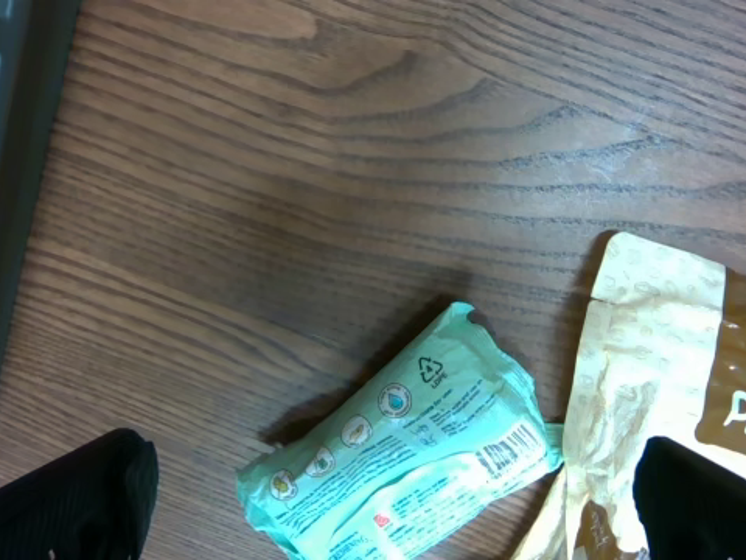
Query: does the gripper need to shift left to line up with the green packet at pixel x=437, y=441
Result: No.
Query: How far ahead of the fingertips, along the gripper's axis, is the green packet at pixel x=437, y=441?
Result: 7.6cm.
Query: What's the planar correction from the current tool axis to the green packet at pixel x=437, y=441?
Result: 1.9cm to the right, 6.8cm down.
